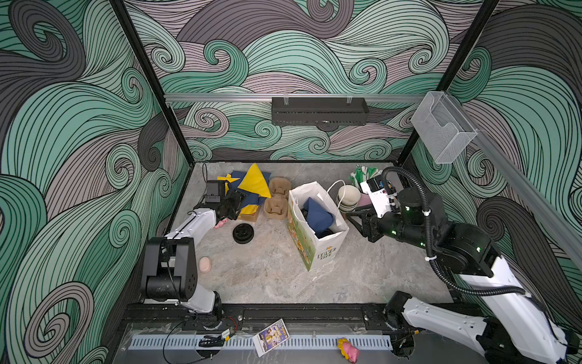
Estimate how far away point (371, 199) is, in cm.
50.9
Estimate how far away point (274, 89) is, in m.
0.966
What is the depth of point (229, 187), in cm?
105.4
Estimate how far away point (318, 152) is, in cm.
124.1
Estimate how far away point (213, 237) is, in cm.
95.6
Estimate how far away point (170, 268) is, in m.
0.470
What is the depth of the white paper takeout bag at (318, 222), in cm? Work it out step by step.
Real span: about 29.7 cm
Edges: (315, 181), (321, 264)
Span in pixels = sqrt((321 - 315)^2 + (264 - 181)^2) = 83 px
Focal length: about 220 px
Depth = focal length * real span / span in pixels = 220 * 29.7 / 83 = 78.7 cm
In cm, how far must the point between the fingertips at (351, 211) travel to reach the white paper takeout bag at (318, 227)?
18.5
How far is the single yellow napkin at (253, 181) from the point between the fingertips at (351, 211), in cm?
57.0
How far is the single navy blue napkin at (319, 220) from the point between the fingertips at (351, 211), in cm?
18.8
